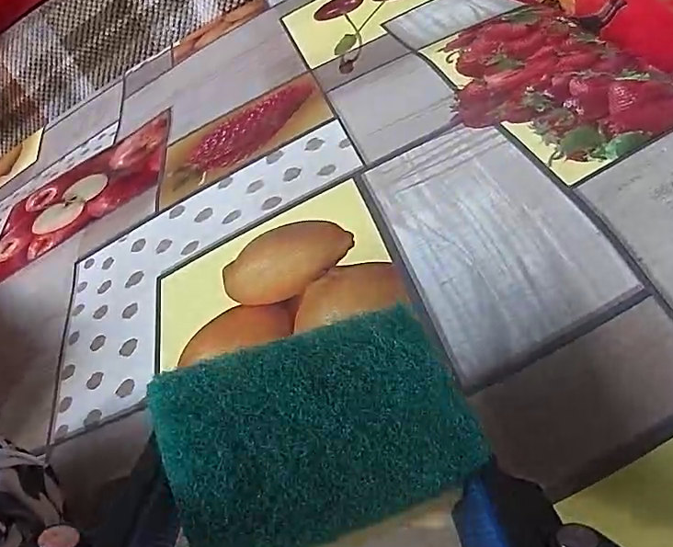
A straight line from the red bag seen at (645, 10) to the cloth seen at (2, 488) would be 54.9 centimeters long.
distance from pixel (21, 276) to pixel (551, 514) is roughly 32.8 centimeters
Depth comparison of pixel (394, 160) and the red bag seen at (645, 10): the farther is the red bag seen at (645, 10).
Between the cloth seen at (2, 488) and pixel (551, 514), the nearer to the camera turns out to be pixel (551, 514).
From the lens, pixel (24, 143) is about 52.4 centimeters away.
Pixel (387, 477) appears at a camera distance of 9.3 centimeters.
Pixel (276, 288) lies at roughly 20.6 centimeters from the camera.
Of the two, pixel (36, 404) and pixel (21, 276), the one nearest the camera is pixel (36, 404).
